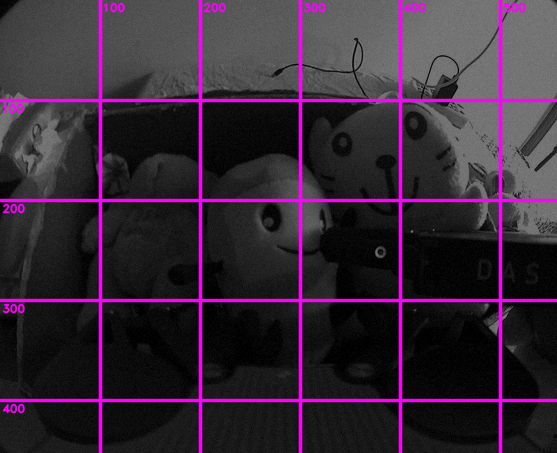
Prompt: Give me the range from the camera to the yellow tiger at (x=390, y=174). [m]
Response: 0.147 m

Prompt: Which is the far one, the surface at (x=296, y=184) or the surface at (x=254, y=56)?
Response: The surface at (x=254, y=56)

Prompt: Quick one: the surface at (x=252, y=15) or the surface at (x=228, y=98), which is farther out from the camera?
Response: The surface at (x=252, y=15)

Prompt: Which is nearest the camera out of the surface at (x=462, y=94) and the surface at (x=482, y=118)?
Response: The surface at (x=462, y=94)

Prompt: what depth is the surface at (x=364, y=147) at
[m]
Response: 0.154 m

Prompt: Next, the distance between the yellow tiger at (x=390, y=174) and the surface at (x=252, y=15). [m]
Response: 0.484 m

